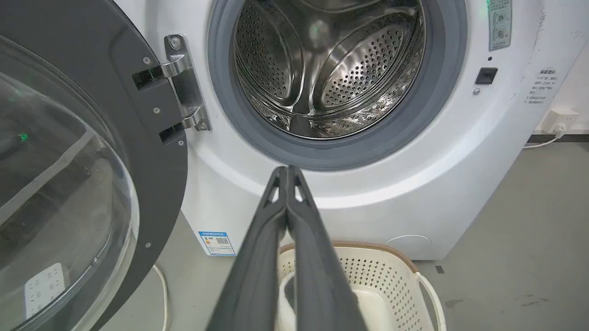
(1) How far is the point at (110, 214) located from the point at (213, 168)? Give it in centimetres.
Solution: Around 16.4cm
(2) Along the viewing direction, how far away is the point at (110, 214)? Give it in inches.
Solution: Around 10.8in
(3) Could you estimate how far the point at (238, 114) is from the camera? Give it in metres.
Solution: Around 0.354m
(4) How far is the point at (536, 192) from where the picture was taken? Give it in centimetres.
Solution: Around 71.8cm
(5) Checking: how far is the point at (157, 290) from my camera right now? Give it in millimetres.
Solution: Around 568mm
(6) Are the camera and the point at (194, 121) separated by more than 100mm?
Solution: Yes
